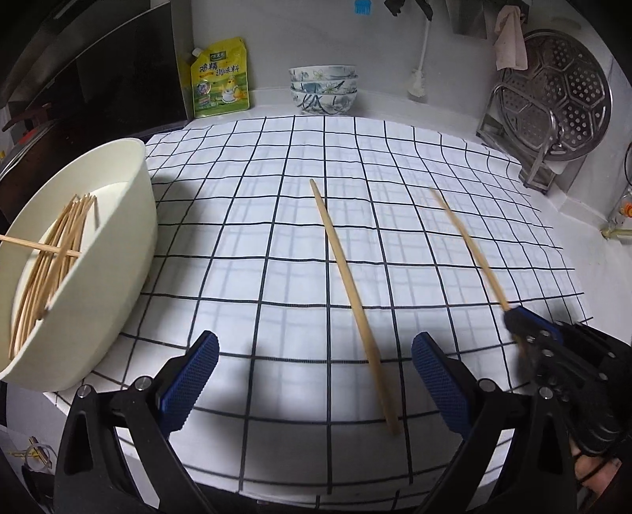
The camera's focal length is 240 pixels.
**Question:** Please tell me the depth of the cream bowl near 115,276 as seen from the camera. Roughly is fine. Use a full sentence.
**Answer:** The picture puts the cream bowl near 115,276 at a depth of 0.12 m.

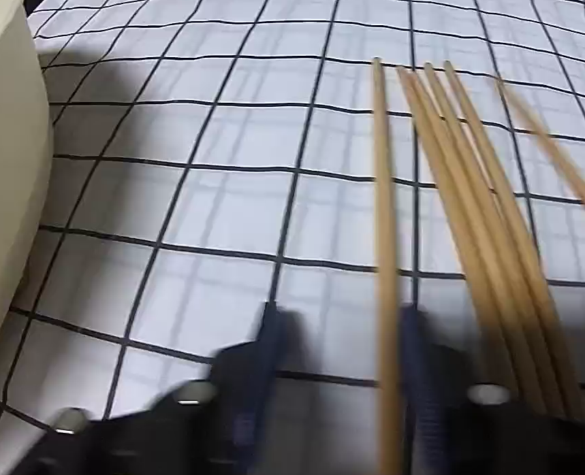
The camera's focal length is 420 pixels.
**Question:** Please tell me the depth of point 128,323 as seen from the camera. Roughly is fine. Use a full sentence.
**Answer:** The picture puts point 128,323 at a depth of 0.14 m.

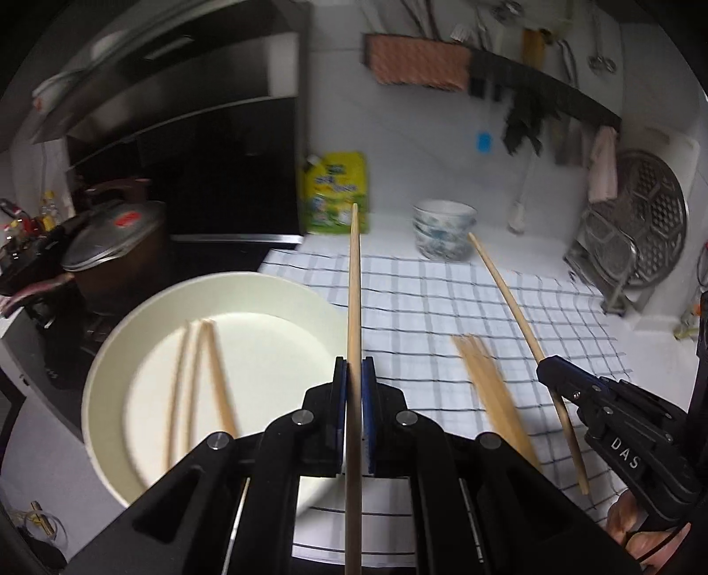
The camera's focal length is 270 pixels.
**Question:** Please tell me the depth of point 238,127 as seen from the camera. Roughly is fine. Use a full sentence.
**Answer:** The picture puts point 238,127 at a depth of 0.40 m.

